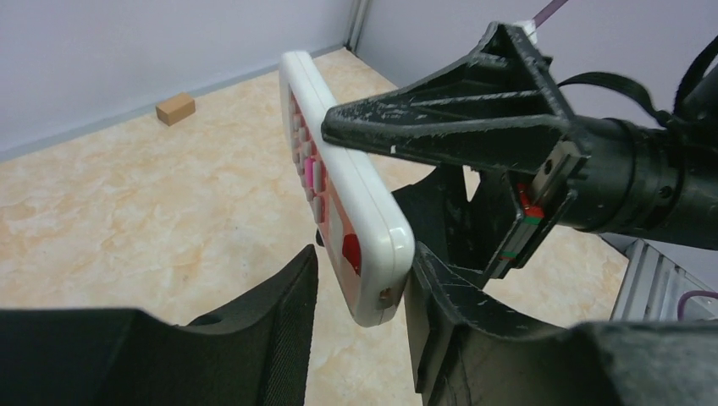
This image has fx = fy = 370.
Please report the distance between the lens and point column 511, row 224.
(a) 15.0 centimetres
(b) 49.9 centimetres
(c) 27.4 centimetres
(a)

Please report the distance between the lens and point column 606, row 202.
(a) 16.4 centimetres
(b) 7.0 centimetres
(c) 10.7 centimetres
(a)

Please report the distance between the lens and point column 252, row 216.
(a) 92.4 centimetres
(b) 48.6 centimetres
(b)

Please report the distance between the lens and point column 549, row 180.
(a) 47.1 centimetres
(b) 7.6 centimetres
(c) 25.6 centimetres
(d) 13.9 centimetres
(d)

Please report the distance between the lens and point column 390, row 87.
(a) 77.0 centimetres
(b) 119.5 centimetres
(a)

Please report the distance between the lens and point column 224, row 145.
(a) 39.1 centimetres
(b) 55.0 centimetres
(b)

